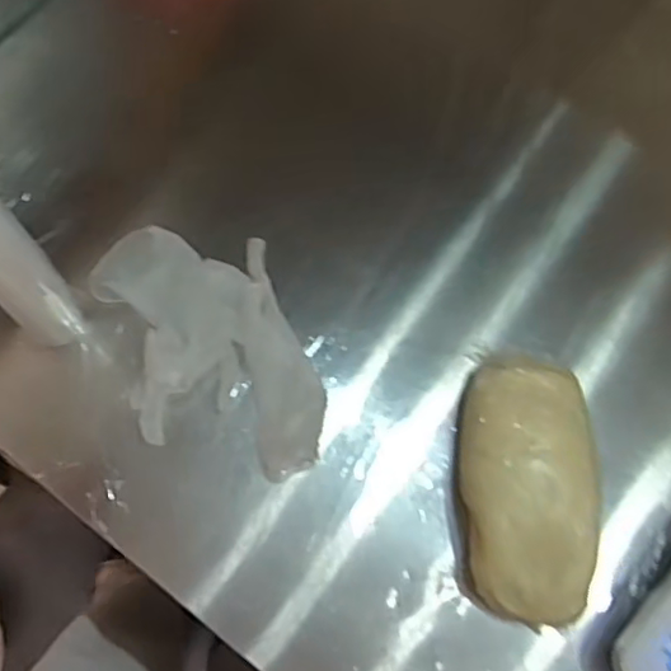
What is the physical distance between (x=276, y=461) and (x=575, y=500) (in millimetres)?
227

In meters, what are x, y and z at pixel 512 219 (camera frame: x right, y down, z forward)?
(0.402, -0.268, 1.650)

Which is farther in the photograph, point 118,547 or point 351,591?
point 351,591

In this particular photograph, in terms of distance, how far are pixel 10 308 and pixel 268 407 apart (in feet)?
0.731

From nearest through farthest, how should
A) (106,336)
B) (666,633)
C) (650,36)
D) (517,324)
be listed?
1. (666,633)
2. (106,336)
3. (650,36)
4. (517,324)

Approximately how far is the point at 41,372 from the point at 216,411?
1.380 feet

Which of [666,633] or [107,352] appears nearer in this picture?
[666,633]

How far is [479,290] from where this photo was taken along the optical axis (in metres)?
1.802

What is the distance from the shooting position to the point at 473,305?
1.830 metres

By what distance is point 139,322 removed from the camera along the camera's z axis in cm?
61.5

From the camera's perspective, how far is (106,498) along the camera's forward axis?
568 millimetres

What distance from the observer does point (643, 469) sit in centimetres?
153.7

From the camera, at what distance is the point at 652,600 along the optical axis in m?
0.557

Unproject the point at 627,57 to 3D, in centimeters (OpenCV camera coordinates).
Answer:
(33.7, -32.3, 83.8)

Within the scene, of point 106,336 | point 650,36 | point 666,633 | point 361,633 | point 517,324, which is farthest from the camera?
point 517,324

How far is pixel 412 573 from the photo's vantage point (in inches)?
57.05

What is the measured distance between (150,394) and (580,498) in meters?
0.346

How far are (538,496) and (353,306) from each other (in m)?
1.010

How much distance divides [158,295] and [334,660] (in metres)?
1.116

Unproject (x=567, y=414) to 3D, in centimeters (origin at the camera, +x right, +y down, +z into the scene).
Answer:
(18.1, 6.1, 58.4)

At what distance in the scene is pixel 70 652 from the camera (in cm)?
64.1

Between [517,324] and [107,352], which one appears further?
[517,324]

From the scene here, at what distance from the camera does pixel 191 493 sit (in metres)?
0.593
